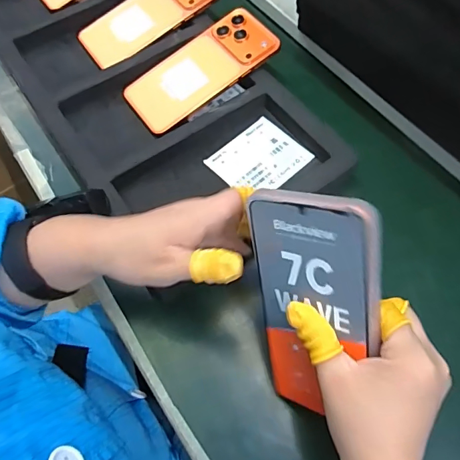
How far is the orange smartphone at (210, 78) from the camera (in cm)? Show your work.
Opposite edges: (137, 114), (263, 24)
Actual span parallel to the image plane ~ 16.5 cm
Apparent span = sqrt((263 - 137)**2 + (114 - 24)**2) = 155 px
Focal length ~ 420 px
Distance from the camera = focal length * actual span / apparent span = 420 * 16.5 / 155 = 44.7 cm
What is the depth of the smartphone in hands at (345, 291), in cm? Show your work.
Opposite edges: (321, 194), (321, 415)
Actual span parallel to the image plane ~ 13.6 cm
Apparent span = 415 - 194 = 221 px
Distance from the camera = focal length * actual span / apparent span = 420 * 13.6 / 221 = 25.8 cm
